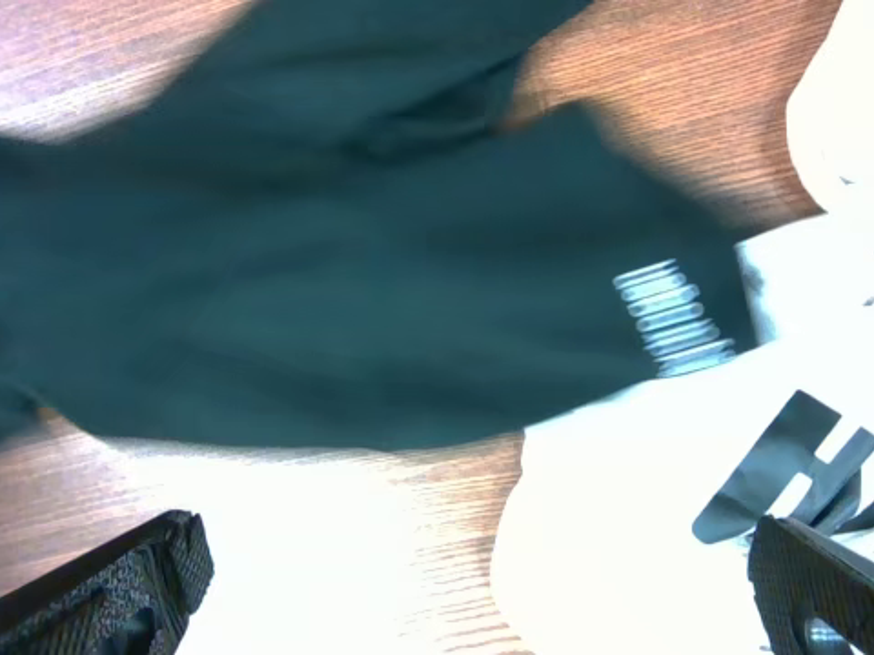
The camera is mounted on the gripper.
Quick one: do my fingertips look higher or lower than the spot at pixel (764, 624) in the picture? higher
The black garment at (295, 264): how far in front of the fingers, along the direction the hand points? 198 millimeters
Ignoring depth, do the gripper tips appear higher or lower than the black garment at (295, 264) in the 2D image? lower
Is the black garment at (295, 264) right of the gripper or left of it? left
